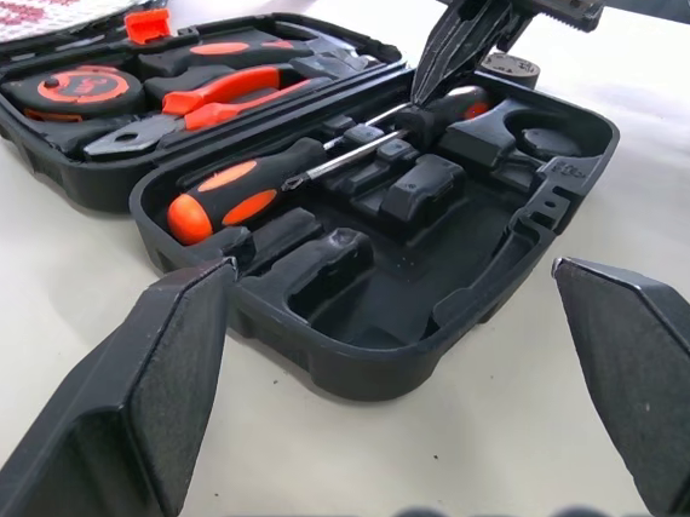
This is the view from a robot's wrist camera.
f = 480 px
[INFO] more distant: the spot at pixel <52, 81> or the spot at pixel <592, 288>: the spot at pixel <52, 81>
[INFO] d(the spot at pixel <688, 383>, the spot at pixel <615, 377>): 1.7 cm
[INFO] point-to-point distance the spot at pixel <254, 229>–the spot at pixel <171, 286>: 12.6 cm
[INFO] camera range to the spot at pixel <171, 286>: 7.9 cm
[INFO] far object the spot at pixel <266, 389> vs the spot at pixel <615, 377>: the spot at pixel <266, 389>
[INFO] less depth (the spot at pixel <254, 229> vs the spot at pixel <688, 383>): the spot at pixel <688, 383>
